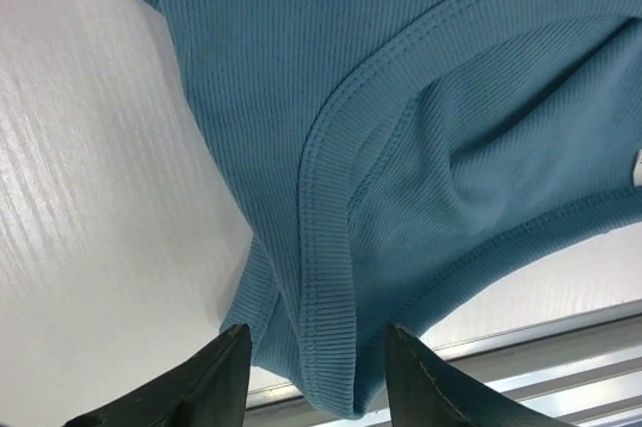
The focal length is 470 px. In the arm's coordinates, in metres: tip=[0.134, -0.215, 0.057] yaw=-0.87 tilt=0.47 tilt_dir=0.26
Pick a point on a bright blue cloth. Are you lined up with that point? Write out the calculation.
Bright blue cloth: pixel (417, 141)
Where the gripper would land: (311, 325)
Offset right in the picture ≈ 0.044 m
Offset up in the picture ≈ 0.053 m
Picture right, in the arm's axes = (cos(yaw), sin(yaw)) = (cos(-0.87), sin(-0.87)) = (0.645, -0.764)
Picture up, in the arm's axes = (-sin(yaw), cos(yaw)) = (0.764, 0.645)
Move = offset right × picture right + offset up × picture up = 0.044 × (0.645, -0.764) + 0.053 × (0.764, 0.645) = (0.069, 0.001) m
Target = tip + move = (0.134, -0.215) + (0.069, 0.001) = (0.203, -0.214) m
Distance to move = √(0.069² + 0.001²) = 0.069 m
Lined up (within 0.02 m)? 0.069 ≥ 0.02, so no
